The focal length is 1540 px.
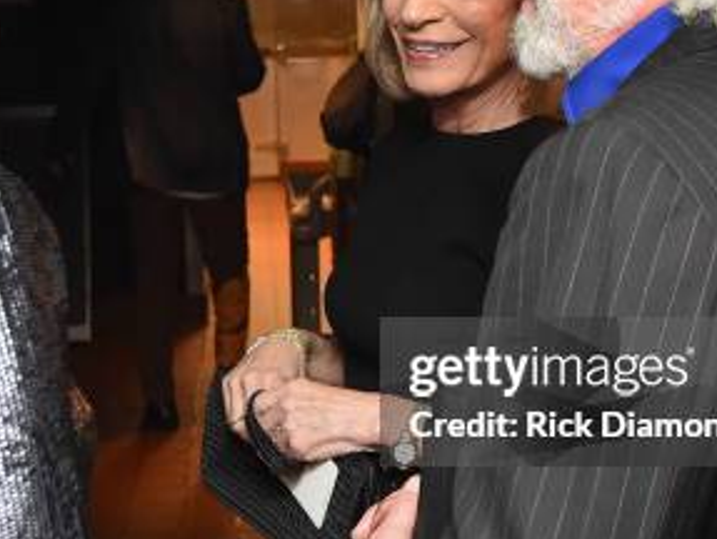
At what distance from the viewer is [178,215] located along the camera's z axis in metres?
6.49

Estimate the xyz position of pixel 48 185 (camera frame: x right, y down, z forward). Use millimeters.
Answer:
(-1557, -419, 7627)

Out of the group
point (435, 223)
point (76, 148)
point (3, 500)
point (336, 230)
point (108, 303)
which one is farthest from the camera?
point (108, 303)

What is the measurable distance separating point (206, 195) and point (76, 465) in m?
5.23

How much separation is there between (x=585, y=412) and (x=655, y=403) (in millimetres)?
52

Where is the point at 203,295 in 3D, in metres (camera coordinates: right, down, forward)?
(-1.01, 0.17, 9.99)

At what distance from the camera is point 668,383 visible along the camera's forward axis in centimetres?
117

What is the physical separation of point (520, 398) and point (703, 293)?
0.16 meters

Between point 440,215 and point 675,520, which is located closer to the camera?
point 675,520

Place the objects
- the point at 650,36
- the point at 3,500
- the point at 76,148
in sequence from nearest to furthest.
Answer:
the point at 3,500, the point at 650,36, the point at 76,148

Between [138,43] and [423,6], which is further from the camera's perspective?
[138,43]

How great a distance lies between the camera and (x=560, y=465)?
3.84 ft

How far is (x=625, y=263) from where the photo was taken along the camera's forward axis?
45.4 inches

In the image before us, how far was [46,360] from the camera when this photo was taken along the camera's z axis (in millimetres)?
1100

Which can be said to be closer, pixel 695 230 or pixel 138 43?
pixel 695 230

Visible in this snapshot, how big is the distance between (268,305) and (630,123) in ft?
28.3

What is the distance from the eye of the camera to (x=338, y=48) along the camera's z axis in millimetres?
15320

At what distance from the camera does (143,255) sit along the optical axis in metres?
6.48

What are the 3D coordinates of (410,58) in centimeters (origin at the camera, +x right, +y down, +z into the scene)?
(8, -30, 220)

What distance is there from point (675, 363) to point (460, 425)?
19 cm

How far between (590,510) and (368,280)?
40.5 inches

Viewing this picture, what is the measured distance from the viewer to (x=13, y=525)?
1.06 meters

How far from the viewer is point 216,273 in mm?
6371
